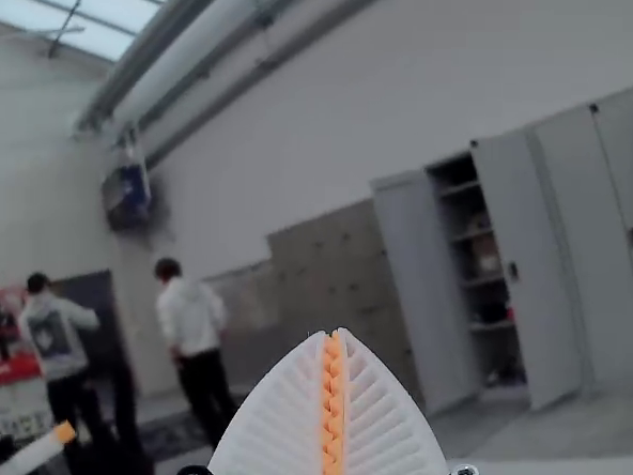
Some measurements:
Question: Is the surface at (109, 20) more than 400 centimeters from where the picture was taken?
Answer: Yep

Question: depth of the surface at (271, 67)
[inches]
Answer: Estimated at 225.2 inches.

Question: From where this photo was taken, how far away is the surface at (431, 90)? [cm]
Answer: Somewhere near 440.5 centimeters.

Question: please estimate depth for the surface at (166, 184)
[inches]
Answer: About 292.8 inches from the camera.

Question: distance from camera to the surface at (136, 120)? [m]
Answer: About 7.247 meters.

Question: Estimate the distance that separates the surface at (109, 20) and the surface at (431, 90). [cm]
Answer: About 394.9 centimeters apart.

